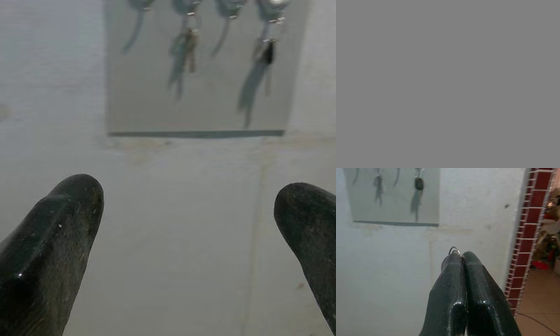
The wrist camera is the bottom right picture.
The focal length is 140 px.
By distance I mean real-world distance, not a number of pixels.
Between point (525, 213) and point (406, 186), what's the distance?
Answer: about 0.385 m
What's the camera's distance to point (406, 186)?
Answer: about 0.446 m
I want to know how far point (518, 243) is from the camera.
Answer: about 0.488 m
